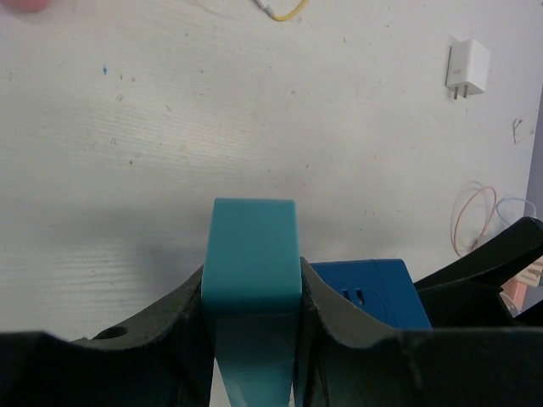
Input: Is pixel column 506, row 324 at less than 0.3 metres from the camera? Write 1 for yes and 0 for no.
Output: 1
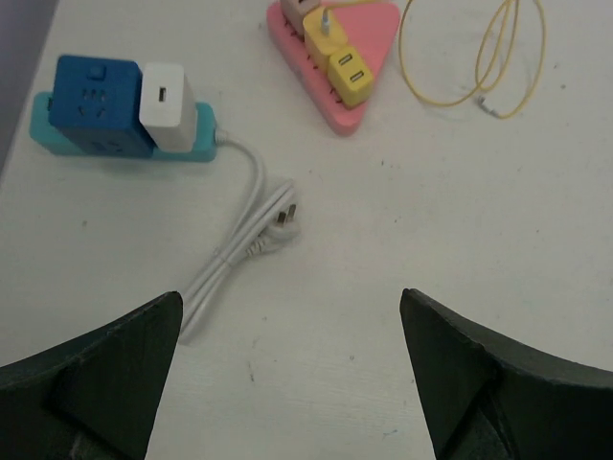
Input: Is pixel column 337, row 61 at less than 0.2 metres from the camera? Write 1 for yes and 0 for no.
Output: 0
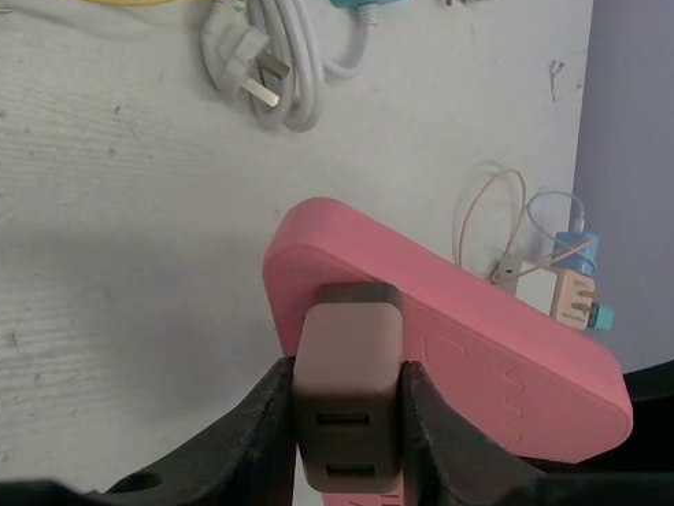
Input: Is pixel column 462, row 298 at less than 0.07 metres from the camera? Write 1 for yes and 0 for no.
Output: 0
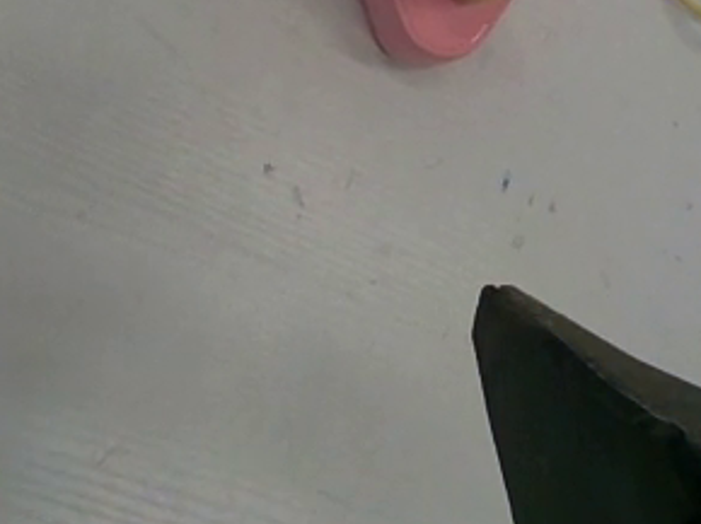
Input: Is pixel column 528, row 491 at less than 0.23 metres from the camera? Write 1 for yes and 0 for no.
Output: 1
